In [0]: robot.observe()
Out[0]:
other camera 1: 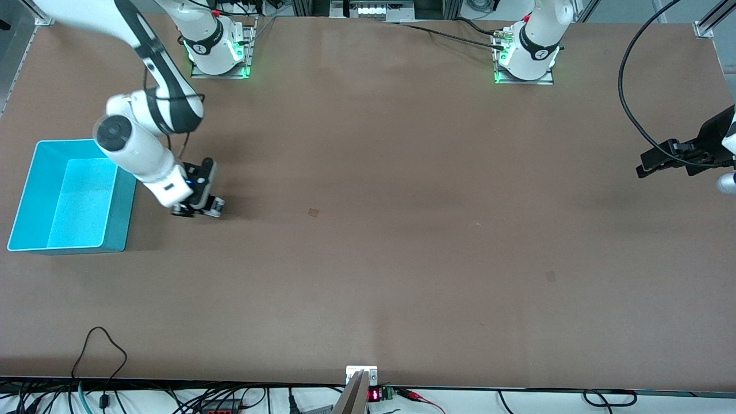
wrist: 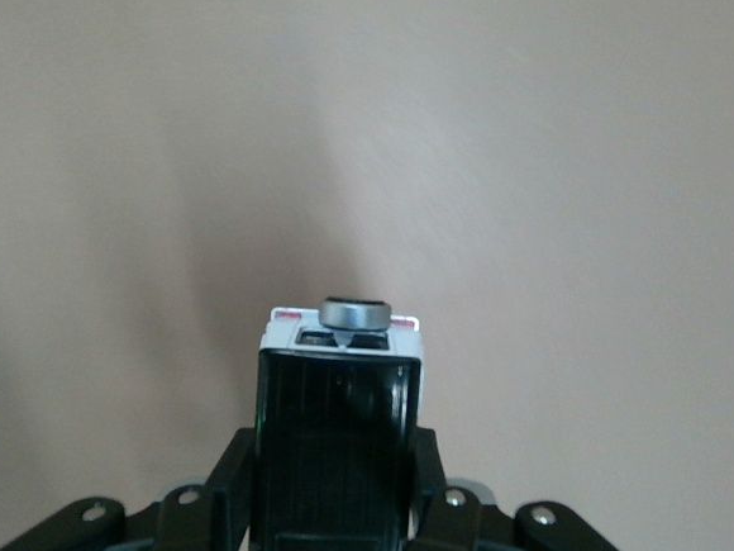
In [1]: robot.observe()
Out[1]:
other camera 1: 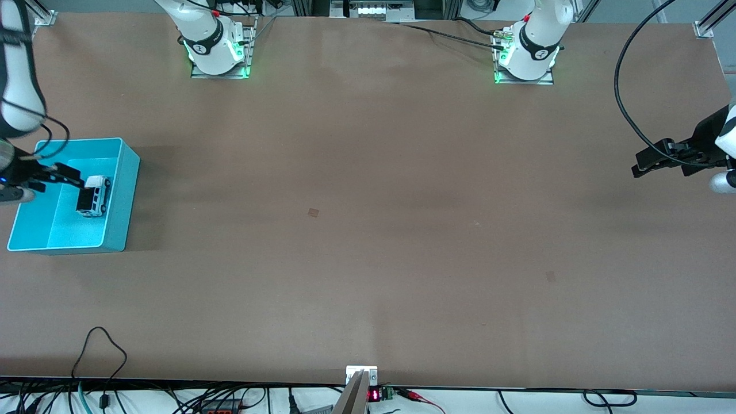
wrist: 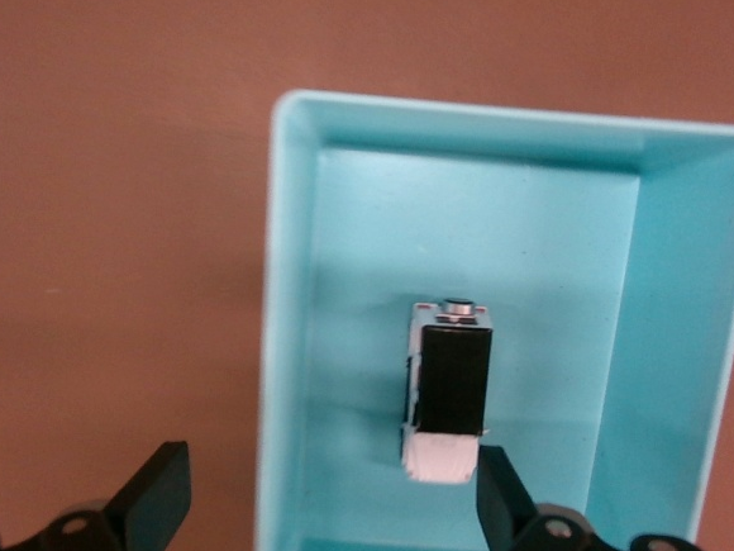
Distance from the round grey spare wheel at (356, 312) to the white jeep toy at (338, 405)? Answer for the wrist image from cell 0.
2.8 cm.
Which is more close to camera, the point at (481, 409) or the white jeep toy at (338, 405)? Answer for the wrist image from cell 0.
The white jeep toy at (338, 405).
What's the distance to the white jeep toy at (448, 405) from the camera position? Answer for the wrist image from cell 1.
30.0 cm.
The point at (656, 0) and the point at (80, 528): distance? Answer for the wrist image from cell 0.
32.0 cm.
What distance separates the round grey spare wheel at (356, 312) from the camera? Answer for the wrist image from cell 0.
14.4 cm.
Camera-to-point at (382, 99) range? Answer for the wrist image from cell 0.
24.7 cm.
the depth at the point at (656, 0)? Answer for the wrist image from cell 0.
24.8 cm.
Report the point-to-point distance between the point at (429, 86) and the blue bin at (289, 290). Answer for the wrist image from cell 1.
16.8 cm.
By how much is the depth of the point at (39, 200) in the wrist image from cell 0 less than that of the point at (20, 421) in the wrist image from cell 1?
12.3 cm.
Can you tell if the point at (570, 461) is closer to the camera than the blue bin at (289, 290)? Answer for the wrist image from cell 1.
No.
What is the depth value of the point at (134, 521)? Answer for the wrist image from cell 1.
11.5 cm.
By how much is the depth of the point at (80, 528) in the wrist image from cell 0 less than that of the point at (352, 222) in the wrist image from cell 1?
23.7 cm.
